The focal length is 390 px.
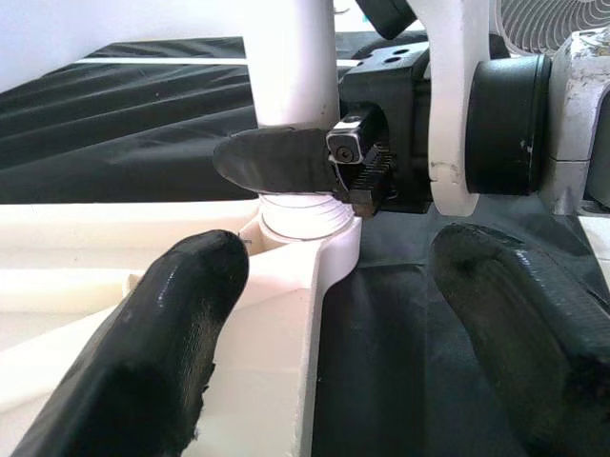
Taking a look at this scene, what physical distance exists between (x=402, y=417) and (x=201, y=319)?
14.3cm

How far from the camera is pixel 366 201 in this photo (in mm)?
136

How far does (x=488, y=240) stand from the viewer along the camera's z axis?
7.9cm

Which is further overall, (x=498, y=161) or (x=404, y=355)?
(x=404, y=355)

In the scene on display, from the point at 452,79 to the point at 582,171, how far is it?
0.045m

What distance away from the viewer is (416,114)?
12.5 cm

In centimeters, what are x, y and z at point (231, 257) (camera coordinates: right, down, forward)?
(-1.8, 0.7, 8.9)

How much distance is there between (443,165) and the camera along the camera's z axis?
0.123 metres

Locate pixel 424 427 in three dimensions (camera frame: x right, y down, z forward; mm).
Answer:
(52, 90, 174)

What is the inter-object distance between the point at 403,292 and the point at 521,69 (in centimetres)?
15.2

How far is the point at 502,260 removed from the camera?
0.237 feet

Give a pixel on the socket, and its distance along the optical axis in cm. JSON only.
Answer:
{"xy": [339, 255], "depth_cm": 23.0}

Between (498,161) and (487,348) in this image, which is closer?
(487,348)

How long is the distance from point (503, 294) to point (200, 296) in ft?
0.184

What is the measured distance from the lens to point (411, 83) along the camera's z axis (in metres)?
0.122

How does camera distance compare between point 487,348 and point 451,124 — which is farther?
point 451,124

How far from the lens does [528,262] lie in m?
0.069

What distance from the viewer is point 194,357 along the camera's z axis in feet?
0.218
